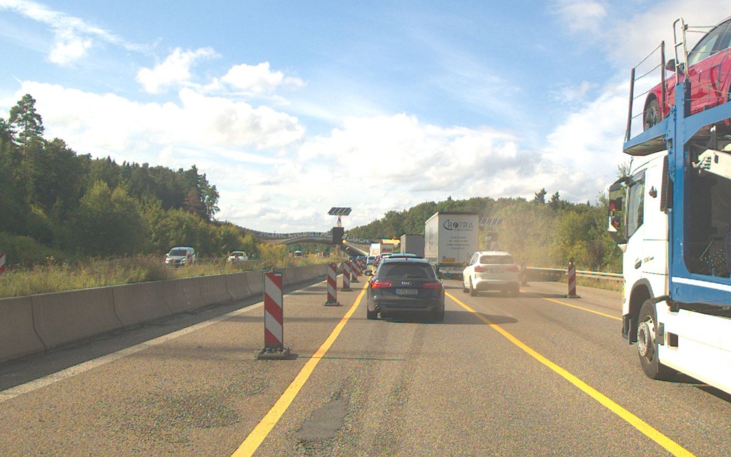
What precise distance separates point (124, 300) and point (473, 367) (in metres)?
8.37

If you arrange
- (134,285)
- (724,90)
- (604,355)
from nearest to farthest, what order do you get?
1. (724,90)
2. (604,355)
3. (134,285)

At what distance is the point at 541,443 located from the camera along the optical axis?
6784 mm

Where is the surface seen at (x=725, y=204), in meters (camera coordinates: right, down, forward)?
(4.09, -0.27, 9.27)

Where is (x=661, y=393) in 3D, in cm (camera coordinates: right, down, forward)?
(331, 175, 911)

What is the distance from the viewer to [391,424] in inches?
300

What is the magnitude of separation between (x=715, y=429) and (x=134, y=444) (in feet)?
16.5

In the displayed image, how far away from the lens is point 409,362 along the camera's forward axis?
11748mm

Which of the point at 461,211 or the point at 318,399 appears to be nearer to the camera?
the point at 318,399

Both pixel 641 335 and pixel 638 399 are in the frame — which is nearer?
pixel 638 399

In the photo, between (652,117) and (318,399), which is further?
(652,117)

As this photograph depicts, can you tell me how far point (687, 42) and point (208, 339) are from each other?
9.46 m

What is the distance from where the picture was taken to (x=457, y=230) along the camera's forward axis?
5150 centimetres

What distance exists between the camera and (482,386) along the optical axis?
9758 mm

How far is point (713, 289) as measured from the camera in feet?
27.1

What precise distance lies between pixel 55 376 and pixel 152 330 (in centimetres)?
602

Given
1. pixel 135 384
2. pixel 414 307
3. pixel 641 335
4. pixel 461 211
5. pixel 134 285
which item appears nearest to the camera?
pixel 135 384

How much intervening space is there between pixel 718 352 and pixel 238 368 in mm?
6379

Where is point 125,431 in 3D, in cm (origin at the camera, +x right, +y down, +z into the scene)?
(-205, 166, 726)

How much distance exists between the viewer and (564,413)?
8074 millimetres

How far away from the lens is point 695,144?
8730 millimetres

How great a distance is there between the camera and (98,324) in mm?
15254

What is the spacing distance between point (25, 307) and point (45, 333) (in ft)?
1.98
